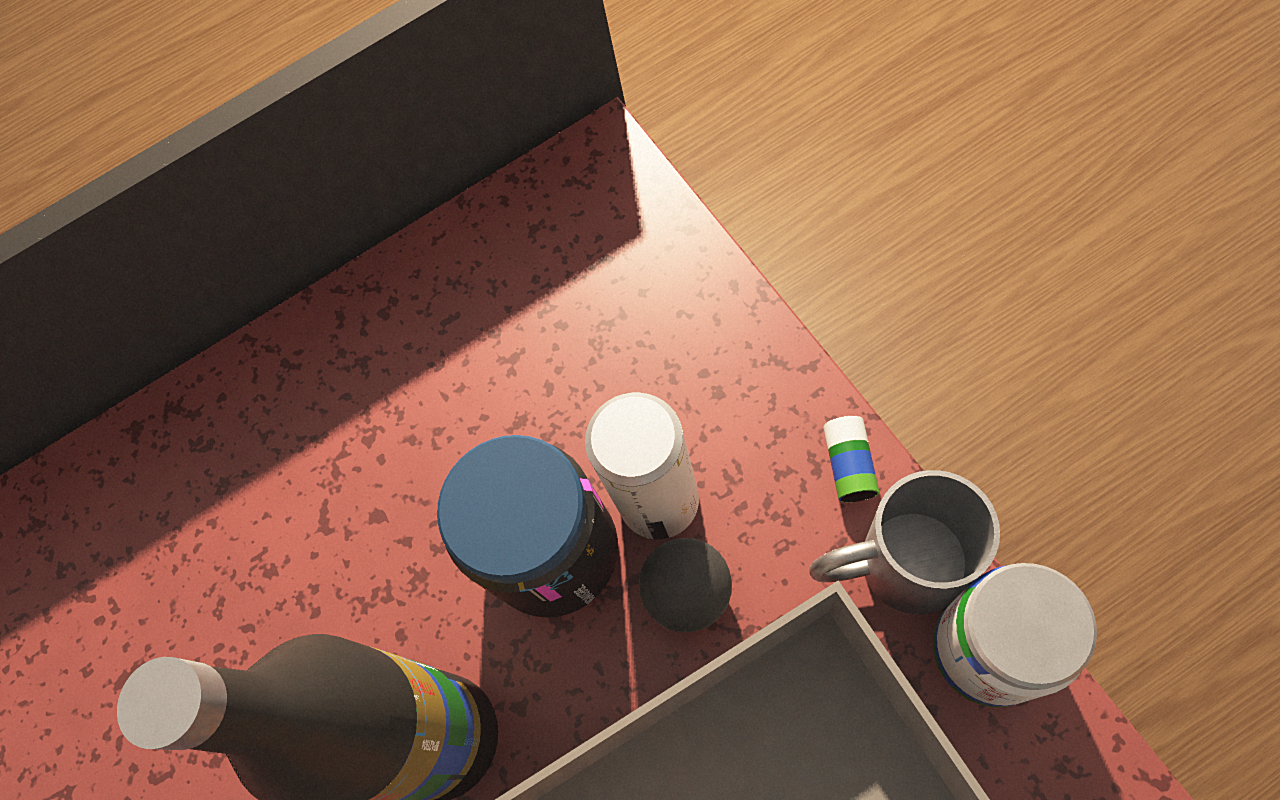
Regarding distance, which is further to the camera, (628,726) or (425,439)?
(425,439)

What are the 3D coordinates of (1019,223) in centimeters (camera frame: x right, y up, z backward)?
(57.0, 26.5, -146.9)

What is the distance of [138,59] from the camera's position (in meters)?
1.812

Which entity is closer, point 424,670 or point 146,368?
point 424,670

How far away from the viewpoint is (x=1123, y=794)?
552 mm

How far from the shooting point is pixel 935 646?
22.75 inches

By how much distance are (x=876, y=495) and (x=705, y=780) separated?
20.3cm

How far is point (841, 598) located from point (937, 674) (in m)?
0.101

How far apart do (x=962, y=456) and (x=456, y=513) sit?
0.983 m

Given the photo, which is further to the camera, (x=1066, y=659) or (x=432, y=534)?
(x=432, y=534)

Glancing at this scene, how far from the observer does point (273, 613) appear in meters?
0.652

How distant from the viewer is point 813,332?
56.99 inches

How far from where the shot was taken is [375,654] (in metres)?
0.458

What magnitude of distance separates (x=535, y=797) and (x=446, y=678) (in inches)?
3.66

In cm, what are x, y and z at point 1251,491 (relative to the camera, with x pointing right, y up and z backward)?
(80.6, -12.1, -128.9)

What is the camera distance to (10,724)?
2.124ft

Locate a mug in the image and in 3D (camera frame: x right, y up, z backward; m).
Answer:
(923, 541), at (0.177, -0.088, -0.612)

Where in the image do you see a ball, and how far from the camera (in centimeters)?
[685,585], 56.8 centimeters

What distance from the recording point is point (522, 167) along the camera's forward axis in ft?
2.479
